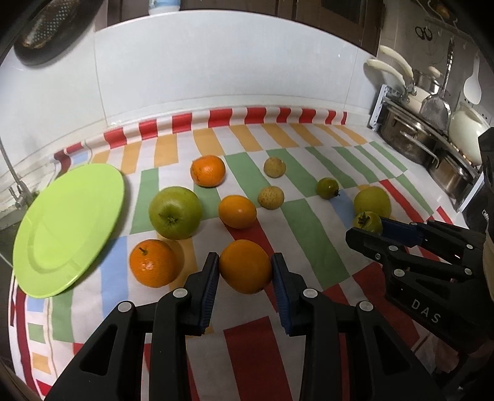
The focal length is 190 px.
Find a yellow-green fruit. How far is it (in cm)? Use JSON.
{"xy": [271, 196], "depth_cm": 20.0}
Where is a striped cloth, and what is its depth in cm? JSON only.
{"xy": [244, 358], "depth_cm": 10.8}
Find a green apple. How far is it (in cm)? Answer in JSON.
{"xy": [175, 209], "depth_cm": 15.1}
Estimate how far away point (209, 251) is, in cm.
17.0
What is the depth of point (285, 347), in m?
0.12
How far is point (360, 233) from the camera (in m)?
0.13
